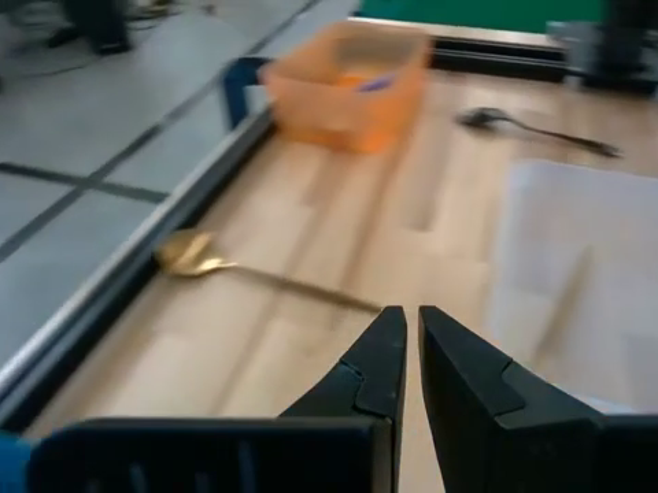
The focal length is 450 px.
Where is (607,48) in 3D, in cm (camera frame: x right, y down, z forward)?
(34.4, -24.5, 51.4)

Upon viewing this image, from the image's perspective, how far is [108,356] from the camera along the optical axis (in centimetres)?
28.4

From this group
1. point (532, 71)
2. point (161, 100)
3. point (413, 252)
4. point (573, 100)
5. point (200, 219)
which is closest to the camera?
point (413, 252)

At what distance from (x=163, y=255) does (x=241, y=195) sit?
0.325 feet

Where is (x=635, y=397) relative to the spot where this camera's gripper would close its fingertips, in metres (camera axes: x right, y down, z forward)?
(0.155, 0.067, 0.128)

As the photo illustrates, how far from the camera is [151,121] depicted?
244.6 centimetres

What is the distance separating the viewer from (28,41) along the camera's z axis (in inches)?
132.52

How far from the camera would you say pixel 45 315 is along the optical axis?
147.8cm

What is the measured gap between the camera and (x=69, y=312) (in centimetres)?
29.4

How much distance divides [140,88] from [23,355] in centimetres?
284.9

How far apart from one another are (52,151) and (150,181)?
61.6 cm

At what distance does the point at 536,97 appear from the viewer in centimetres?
51.6

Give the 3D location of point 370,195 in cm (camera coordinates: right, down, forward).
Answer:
(3.8, -4.5, 39.2)

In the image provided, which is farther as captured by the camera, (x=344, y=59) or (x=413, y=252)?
(x=344, y=59)

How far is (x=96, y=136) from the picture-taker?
7.725ft

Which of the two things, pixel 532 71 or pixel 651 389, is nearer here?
pixel 651 389

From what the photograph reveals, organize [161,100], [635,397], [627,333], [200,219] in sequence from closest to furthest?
[635,397] < [627,333] < [200,219] < [161,100]

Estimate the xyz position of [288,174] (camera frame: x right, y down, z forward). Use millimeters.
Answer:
(-36, -67, 421)

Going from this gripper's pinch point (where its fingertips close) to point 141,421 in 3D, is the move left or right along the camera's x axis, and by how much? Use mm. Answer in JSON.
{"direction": "left", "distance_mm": 36}

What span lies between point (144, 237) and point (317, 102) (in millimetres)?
196

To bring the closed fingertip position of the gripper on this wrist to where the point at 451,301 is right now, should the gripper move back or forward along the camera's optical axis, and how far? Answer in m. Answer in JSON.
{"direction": "forward", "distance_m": 0.190}

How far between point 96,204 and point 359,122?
1779mm

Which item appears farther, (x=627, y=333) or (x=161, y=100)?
(x=161, y=100)

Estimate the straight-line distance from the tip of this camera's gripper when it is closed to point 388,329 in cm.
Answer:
2.2

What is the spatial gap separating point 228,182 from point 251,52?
9.900ft

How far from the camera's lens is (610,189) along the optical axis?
0.378m

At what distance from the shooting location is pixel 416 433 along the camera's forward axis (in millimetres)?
233
